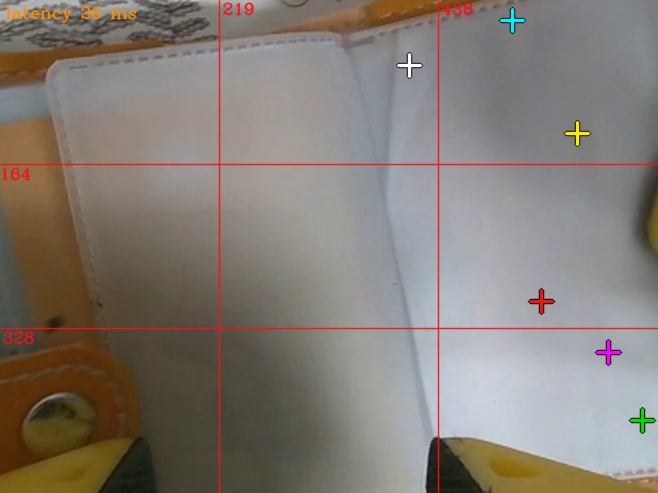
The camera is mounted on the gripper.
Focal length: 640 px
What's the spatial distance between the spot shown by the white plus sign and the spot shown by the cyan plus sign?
19 millimetres
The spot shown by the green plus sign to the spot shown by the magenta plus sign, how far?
15 millimetres
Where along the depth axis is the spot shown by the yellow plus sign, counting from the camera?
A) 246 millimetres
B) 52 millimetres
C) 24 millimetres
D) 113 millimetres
D
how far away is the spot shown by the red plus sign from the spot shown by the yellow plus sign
31 millimetres
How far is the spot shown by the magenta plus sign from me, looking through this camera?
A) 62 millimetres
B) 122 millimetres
B
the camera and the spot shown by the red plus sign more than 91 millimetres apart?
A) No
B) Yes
B
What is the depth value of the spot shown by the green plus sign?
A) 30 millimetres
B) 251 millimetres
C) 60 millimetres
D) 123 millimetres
D
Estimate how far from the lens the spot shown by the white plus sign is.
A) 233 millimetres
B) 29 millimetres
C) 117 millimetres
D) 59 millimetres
C
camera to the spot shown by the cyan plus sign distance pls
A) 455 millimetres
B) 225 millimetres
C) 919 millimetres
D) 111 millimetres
D
